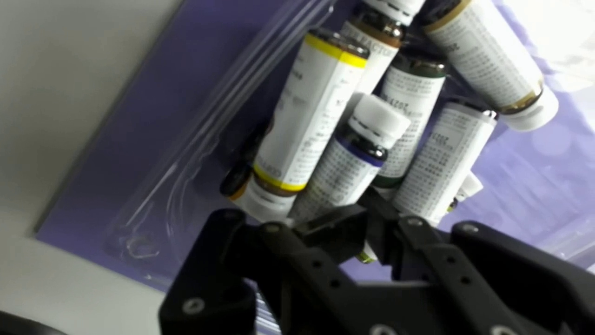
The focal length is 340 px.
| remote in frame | N. |
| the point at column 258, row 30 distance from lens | 15 centimeters. |
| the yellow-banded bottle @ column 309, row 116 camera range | 12 centimeters. |
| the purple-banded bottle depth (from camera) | 15 centimeters. |
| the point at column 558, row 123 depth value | 18 centimeters. |
